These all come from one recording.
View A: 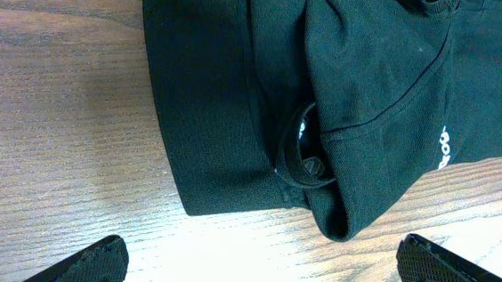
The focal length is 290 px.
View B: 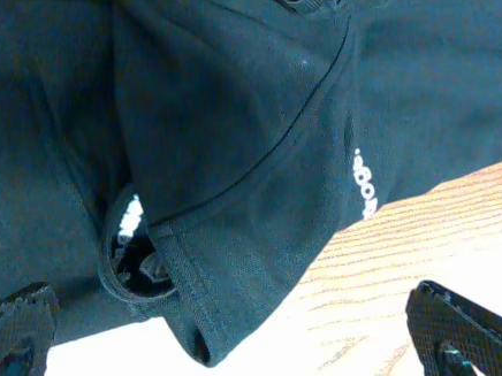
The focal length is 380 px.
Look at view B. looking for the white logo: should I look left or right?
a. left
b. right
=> b.
